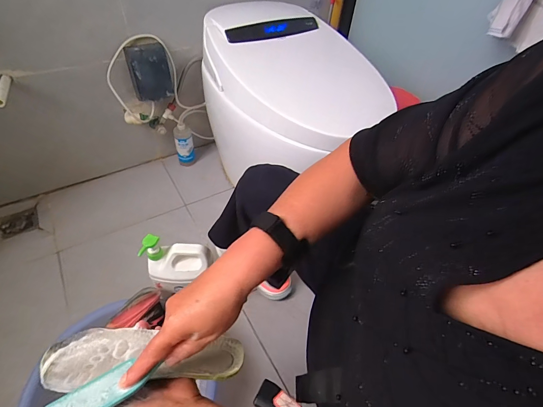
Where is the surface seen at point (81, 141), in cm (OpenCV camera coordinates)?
(-62.6, -20.5, 104.1)

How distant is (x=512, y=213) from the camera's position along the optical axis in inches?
7.93

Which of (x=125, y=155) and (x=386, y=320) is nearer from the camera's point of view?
(x=386, y=320)

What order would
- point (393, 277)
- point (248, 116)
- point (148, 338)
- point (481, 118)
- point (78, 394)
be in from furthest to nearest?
point (248, 116) > point (148, 338) > point (78, 394) > point (393, 277) > point (481, 118)

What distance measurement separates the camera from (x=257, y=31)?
2.881ft

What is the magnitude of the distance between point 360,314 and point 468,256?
4.17 inches

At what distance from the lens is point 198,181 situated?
117.2 centimetres

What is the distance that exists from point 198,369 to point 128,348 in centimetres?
9.7

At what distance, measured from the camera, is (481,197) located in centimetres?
21.8

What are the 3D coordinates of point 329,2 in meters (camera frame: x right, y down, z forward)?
(0.215, -0.750, 1.176)

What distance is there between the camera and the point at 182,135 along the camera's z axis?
1.15 metres

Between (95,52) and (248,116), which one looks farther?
(95,52)

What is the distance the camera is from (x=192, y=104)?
1103 mm

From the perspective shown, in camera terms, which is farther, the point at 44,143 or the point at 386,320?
the point at 44,143

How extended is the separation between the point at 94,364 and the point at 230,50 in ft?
2.57

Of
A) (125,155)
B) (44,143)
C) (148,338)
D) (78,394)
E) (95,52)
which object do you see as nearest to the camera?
(78,394)

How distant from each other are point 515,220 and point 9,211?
1.32m

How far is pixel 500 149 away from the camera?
0.707 ft

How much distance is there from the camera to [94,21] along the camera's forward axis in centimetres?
83.0

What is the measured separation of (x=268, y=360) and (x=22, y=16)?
1.02 m

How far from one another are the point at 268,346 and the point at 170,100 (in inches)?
32.39

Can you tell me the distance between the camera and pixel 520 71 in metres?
0.22

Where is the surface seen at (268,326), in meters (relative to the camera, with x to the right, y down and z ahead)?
(-0.007, 0.322, 0.823)
